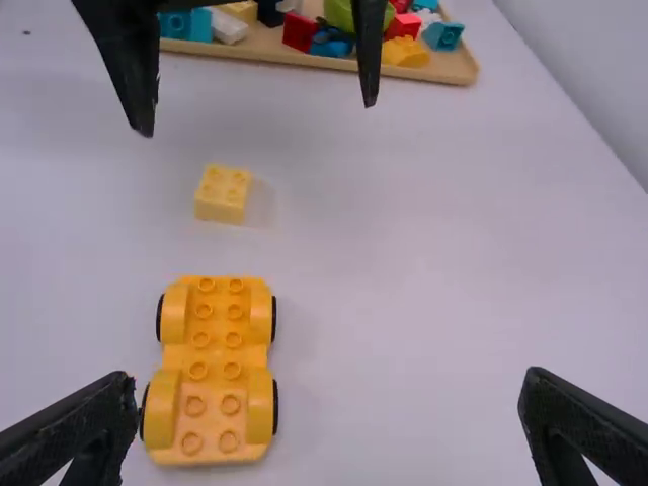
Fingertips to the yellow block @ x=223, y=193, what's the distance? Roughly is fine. approximately 197 mm
